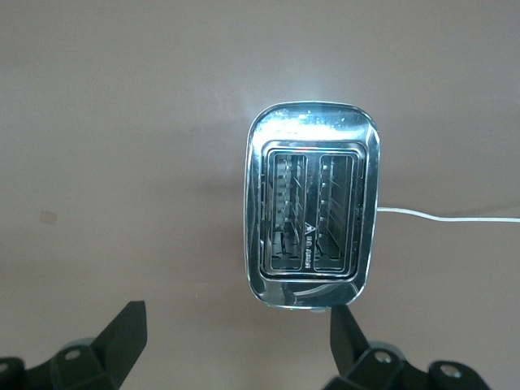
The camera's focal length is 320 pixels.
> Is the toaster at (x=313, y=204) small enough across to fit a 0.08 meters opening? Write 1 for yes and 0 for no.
0
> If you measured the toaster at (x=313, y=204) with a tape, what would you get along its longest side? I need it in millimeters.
It's 247 millimeters long.
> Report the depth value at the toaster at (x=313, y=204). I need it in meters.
0.366 meters.
